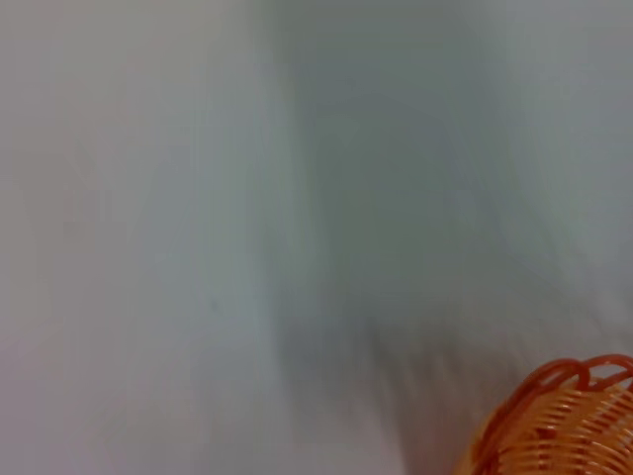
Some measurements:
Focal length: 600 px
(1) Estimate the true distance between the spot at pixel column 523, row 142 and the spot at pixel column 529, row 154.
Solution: Around 0.3 inches.
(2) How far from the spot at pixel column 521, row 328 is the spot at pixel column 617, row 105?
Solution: Around 5.8 inches.
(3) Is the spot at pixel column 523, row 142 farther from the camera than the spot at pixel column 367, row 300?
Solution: Yep.
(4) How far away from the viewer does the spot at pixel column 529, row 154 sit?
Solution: Around 12.1 inches.
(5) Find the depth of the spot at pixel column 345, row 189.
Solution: Around 10.1 inches.
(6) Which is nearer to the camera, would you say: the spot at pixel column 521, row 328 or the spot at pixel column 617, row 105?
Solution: The spot at pixel column 521, row 328.
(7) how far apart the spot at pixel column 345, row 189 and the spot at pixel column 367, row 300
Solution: Around 1.9 inches.
